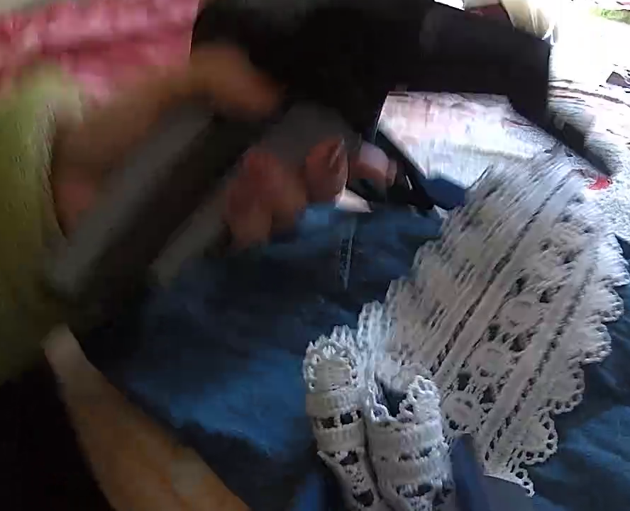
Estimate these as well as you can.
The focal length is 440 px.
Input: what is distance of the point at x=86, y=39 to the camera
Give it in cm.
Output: approx. 66.6 cm
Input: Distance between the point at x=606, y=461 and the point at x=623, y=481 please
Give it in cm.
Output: approx. 1.0 cm
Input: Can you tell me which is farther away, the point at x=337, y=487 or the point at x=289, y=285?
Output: the point at x=289, y=285
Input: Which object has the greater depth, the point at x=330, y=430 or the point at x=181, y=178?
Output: the point at x=181, y=178
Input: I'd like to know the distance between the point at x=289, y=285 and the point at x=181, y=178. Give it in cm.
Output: approx. 9.0 cm
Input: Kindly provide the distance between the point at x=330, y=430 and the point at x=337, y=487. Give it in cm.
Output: approx. 1.7 cm
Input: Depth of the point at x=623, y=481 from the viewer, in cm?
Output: approx. 9.6 cm
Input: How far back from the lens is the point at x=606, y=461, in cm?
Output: approx. 10.3 cm
